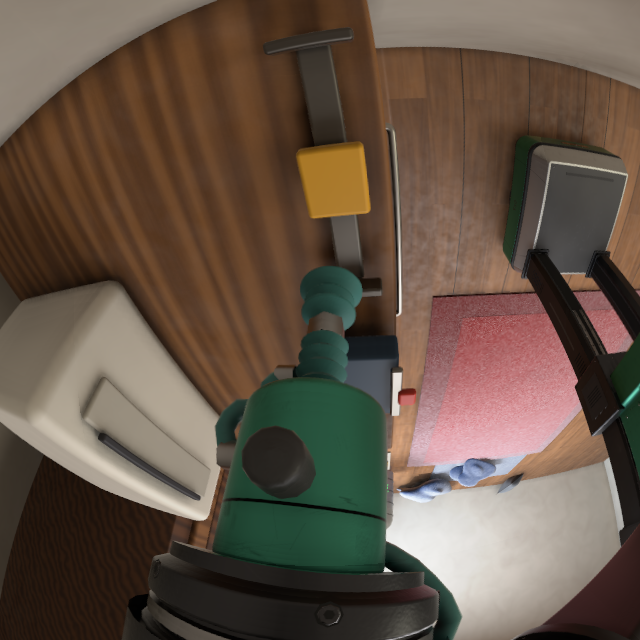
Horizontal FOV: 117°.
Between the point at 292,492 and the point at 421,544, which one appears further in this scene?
the point at 421,544

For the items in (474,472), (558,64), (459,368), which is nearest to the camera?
(558,64)

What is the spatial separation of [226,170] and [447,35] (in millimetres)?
658

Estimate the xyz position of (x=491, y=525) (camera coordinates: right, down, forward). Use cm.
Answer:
(261.9, 313.8, 355.7)

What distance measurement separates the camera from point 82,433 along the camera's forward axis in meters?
0.26

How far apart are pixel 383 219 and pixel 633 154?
160.6cm

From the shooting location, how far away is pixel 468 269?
138.5cm

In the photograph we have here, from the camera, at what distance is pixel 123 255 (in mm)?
328

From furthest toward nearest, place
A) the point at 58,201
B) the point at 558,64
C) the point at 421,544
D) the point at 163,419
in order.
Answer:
the point at 421,544, the point at 558,64, the point at 163,419, the point at 58,201

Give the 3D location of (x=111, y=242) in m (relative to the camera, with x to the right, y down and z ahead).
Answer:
(-0.254, -0.094, 0.315)

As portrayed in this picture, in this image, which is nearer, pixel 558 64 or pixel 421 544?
pixel 558 64

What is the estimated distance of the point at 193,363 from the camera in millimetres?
473

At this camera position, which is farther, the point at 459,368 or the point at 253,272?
the point at 459,368

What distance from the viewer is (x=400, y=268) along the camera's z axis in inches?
20.91

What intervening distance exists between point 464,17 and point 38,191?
24.62 inches

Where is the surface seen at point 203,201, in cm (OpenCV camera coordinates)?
(-11.2, -11.4, 27.3)

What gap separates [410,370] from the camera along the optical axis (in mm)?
1986

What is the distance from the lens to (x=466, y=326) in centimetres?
162.2

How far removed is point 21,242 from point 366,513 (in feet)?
1.86

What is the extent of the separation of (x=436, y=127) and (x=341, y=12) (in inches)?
40.64

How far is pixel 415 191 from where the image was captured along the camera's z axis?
1.16 m

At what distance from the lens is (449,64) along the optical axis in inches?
30.31

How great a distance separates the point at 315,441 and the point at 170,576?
1.53 inches
